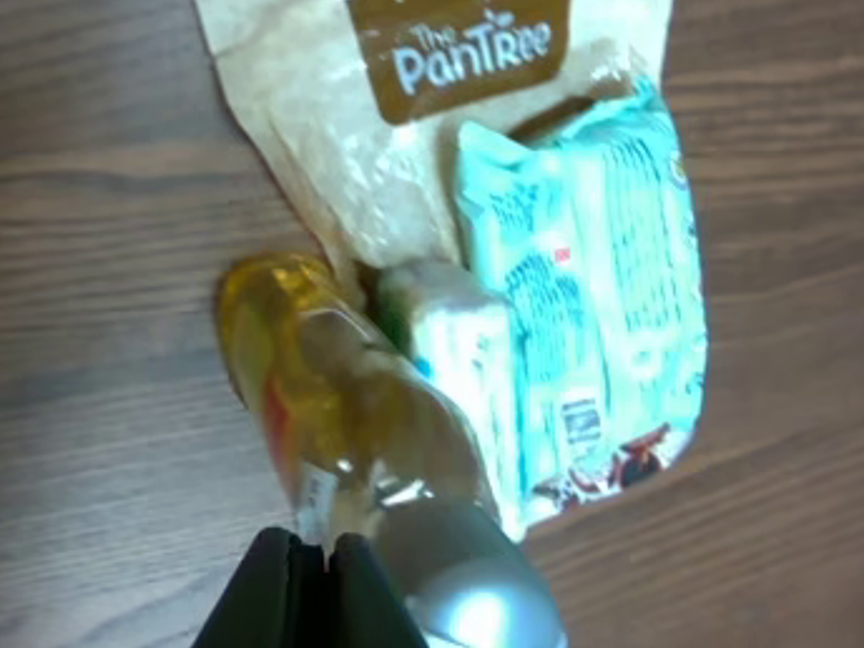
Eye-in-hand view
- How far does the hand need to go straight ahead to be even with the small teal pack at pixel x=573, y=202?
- 16.5 cm
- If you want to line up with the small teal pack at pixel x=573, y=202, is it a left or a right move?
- Right
